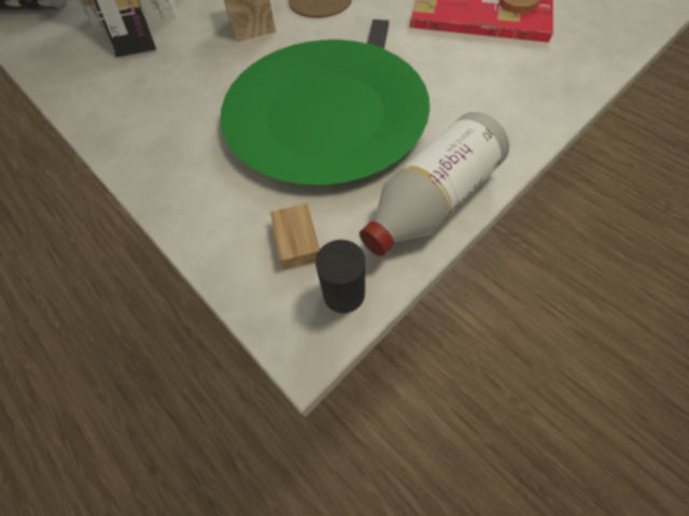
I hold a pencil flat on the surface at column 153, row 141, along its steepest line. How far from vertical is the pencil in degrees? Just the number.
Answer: 90
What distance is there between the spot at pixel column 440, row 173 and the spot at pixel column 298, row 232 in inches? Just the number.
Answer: 5.5
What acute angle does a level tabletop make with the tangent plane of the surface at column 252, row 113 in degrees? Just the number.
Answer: 17
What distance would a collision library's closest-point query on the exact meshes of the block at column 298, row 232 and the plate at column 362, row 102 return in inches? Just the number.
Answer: 0.9
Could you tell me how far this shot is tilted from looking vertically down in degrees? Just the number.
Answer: 28
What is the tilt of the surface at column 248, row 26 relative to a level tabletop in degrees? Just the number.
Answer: 90
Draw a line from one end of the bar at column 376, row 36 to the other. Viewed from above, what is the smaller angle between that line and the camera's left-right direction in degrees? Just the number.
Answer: 80
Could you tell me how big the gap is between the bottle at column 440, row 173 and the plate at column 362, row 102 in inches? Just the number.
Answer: 0.9
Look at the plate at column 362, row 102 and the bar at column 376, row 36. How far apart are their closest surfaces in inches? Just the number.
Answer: 0.4
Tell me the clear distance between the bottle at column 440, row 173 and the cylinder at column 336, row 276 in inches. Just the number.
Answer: 0.9
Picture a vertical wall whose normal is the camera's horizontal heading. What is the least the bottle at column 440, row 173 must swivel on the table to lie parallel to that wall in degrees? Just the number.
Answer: 46
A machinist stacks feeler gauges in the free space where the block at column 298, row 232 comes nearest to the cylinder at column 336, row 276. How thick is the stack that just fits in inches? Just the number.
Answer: 0.8
